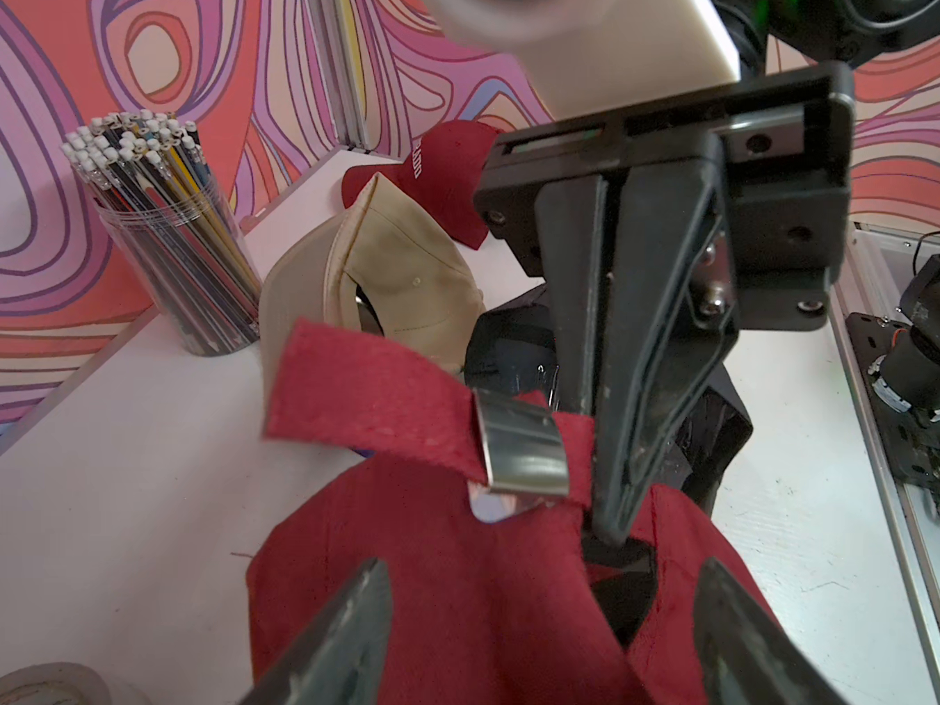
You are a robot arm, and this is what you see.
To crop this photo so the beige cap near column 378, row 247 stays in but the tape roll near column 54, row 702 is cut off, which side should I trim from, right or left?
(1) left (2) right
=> 1
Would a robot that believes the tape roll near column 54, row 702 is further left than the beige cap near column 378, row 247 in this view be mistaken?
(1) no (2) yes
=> 1
